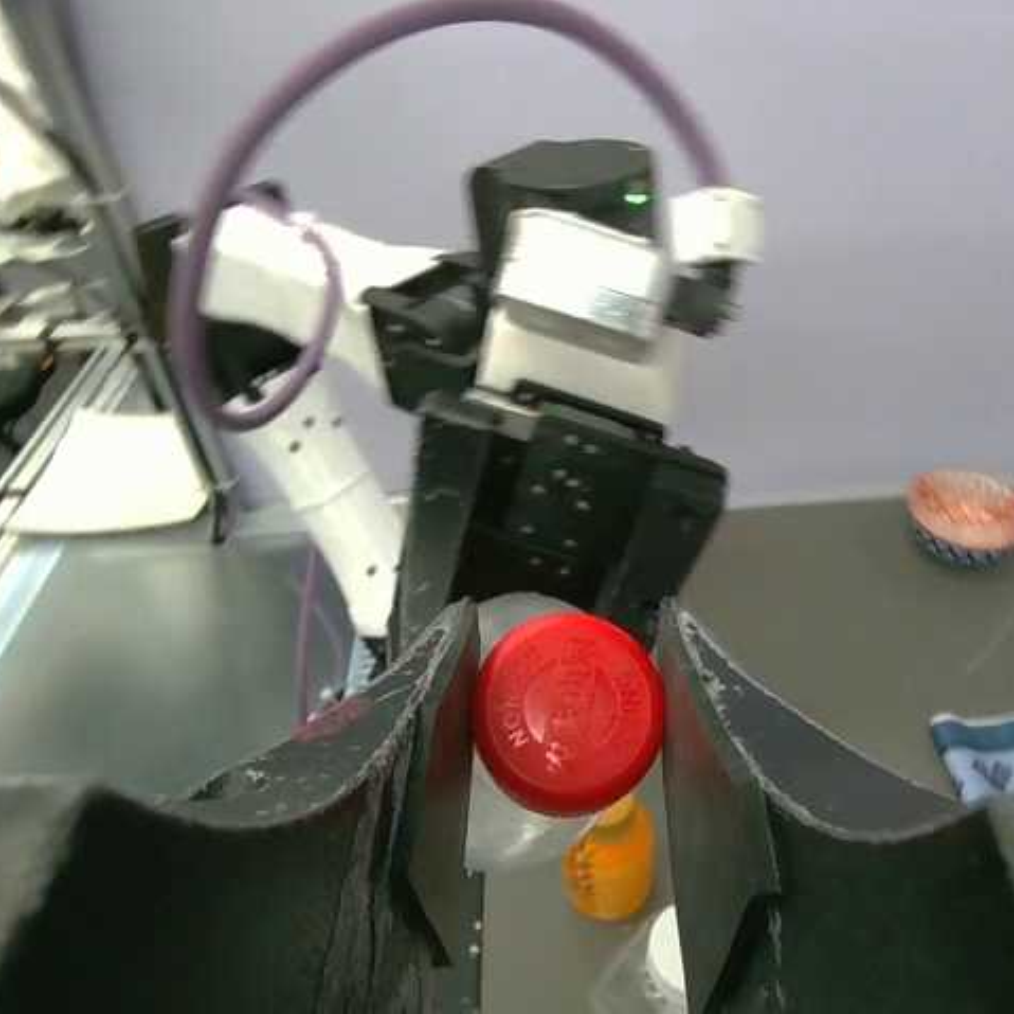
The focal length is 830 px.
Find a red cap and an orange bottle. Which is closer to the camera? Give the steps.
Red cap: pixel (568, 701), depth ≈ 12.9 cm
Orange bottle: pixel (606, 866), depth ≈ 53.5 cm
Comparison: 12.9 < 53.5
Answer: red cap
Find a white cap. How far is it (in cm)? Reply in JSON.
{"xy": [659, 960], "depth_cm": 35.2}
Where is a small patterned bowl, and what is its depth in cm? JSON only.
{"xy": [968, 517], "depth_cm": 83.9}
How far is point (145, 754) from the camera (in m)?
0.696
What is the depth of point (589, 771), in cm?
12.5
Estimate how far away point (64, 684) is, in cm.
75.1
